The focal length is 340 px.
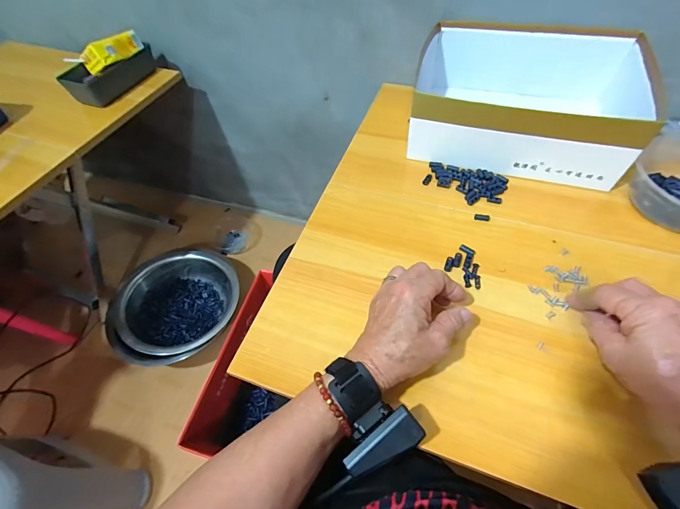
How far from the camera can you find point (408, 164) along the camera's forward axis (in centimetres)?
53.4

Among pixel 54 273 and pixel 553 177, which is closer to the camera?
pixel 553 177

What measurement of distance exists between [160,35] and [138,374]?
0.821 m

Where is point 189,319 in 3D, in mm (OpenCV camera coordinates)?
(-412, 177, 933)

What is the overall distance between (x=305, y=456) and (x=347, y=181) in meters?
0.373

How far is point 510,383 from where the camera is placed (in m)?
0.340

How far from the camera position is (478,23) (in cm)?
55.8

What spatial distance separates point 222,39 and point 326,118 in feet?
0.928

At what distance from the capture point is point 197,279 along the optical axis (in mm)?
996

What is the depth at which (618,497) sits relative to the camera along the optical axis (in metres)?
0.266

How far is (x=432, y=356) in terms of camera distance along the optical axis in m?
0.303

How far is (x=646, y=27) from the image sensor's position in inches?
19.60

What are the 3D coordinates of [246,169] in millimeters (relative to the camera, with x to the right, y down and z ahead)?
(-287, -262, 1052)

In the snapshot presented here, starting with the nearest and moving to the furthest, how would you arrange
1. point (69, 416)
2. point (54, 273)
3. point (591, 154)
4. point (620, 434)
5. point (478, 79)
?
point (620, 434), point (591, 154), point (478, 79), point (69, 416), point (54, 273)

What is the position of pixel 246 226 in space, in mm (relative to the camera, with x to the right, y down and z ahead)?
(-316, -96, 1153)

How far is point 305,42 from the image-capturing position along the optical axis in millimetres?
685

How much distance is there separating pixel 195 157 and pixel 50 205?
1.329ft

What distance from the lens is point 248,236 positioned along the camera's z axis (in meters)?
1.140

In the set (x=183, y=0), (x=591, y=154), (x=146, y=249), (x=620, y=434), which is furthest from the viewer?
(x=146, y=249)

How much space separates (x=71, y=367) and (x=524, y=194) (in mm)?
1172

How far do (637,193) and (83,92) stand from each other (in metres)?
0.995

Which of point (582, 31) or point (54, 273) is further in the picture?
point (54, 273)

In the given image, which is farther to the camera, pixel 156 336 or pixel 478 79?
pixel 156 336
